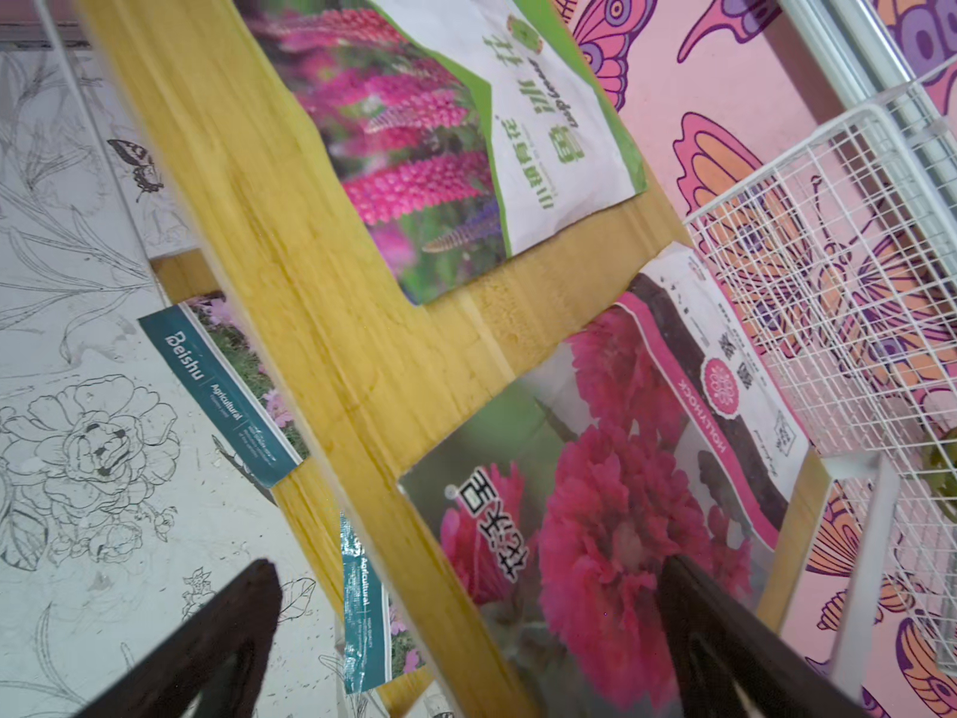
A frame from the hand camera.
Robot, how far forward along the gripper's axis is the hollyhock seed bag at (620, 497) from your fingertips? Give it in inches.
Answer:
Still 1.4in.
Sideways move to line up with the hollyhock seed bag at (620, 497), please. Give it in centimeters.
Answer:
Maybe 4.8cm to the right.
